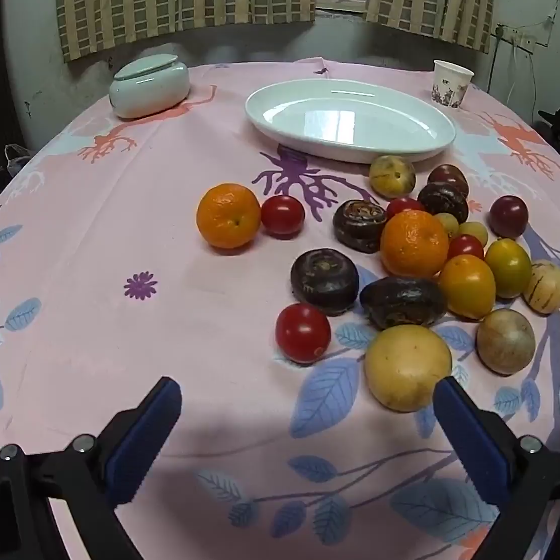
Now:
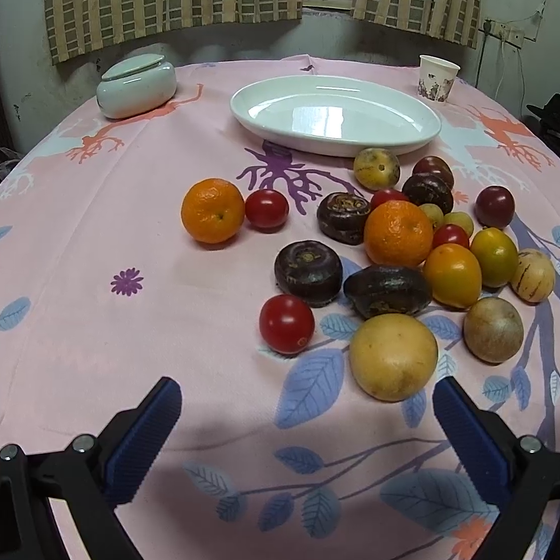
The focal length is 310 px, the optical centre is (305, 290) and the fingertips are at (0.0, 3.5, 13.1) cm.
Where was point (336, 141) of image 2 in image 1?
[351, 147]
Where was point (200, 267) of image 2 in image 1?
[214, 273]
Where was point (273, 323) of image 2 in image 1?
[290, 332]
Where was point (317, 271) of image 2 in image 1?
[334, 280]
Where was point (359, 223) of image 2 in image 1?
[375, 231]
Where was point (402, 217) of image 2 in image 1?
[419, 227]
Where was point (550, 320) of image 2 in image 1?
out of view
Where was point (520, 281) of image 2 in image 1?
[533, 292]
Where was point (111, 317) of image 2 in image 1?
[123, 321]
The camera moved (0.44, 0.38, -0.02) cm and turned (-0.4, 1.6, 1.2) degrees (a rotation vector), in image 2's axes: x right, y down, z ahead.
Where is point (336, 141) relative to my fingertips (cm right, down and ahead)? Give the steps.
Same point in image 1: (351, 147)
Lens distortion: too large to triangulate
Depth by eye ≈ 24.6 cm
Right of the camera ≈ 2.6 cm
Down from the camera ≈ -12.9 cm
From the fingertips = (right, down, depth) - fingertips = (2.6, -12.9, 24.6) - (0.0, 3.5, 13.1) = (2.6, -16.4, 11.5) cm
Between the fingers? no
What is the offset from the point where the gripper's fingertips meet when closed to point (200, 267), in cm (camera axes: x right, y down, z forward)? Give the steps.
Same point in image 1: (214, 273)
Lens distortion: small
Without the rotation = (214, 273) rotated by (0.4, -1.6, -1.2) degrees = (204, 273)
Parallax in y = 273 - 267 = 6 px, too small to triangulate
Depth by eye ≈ 20.1 cm
Right of the camera ≈ -7.2 cm
Down from the camera ≈ -1.5 cm
From the fingertips = (right, down, depth) - fingertips = (-7.2, -1.5, 20.1) - (0.0, 3.5, 13.1) = (-7.2, -5.0, 7.0) cm
Between the fingers? no
